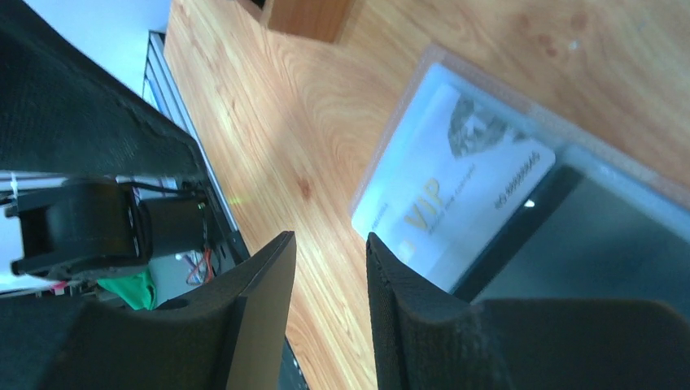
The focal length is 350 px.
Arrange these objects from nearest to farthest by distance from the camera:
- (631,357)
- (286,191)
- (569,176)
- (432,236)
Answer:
(631,357)
(569,176)
(432,236)
(286,191)

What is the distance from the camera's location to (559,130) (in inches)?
4.87

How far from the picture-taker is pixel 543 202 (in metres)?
0.12

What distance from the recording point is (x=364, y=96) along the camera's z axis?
0.641 ft

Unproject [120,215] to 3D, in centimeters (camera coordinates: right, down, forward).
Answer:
(-19.4, 2.0, 30.5)

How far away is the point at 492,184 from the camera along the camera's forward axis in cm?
13.5

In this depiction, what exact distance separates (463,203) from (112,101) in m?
0.12

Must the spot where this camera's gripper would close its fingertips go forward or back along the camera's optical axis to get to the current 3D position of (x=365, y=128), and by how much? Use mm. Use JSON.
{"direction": "forward", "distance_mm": 48}

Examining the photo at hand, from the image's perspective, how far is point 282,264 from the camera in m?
0.12

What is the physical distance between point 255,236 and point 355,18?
0.20 meters

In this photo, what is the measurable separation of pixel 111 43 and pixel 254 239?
1.280ft

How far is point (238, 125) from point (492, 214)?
0.822 ft

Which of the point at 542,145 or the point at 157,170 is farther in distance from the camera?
the point at 542,145

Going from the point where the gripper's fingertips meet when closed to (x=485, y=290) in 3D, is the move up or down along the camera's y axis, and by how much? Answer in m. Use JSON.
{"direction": "down", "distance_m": 0.020}

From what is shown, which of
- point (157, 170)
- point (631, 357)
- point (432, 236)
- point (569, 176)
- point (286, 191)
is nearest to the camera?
point (631, 357)

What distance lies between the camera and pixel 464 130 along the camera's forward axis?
141 millimetres

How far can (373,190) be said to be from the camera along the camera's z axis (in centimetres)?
18.4

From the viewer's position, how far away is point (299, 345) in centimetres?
27.7

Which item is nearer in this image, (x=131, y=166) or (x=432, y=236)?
(x=131, y=166)

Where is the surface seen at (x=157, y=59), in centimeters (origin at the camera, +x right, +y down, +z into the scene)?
(-26.4, -19.1, 49.7)

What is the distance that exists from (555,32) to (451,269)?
0.10 m

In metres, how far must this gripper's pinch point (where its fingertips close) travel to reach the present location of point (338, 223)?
0.08

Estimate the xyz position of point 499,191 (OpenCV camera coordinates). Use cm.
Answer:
(6.0, -0.1, 13.3)

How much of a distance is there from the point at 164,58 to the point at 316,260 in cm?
39.9

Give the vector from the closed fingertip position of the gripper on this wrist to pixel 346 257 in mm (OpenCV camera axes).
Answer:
(9, 21, 73)

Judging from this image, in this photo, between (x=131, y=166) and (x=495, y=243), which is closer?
(x=131, y=166)

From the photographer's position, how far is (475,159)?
13.9cm
